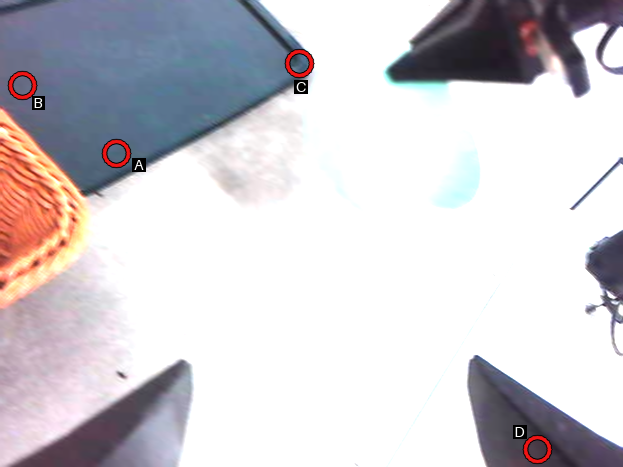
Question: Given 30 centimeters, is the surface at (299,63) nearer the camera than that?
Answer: No.

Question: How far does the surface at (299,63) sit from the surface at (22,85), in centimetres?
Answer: 22.6

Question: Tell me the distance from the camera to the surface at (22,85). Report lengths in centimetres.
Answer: 37.0

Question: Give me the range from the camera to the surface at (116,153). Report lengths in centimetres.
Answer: 37.3

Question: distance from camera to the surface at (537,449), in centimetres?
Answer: 8.5

